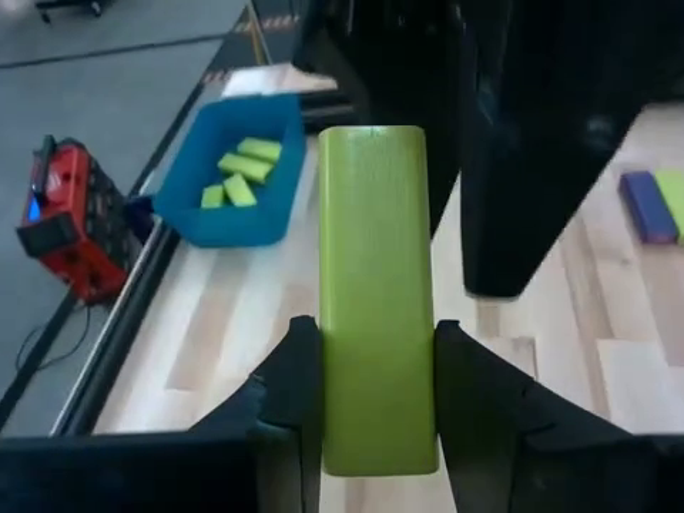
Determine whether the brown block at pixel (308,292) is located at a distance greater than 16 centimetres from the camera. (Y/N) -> I can't see the brown block here.
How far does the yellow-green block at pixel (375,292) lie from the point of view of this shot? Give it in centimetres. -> 10.0 centimetres
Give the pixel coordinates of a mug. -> I don't see any mug in this image.
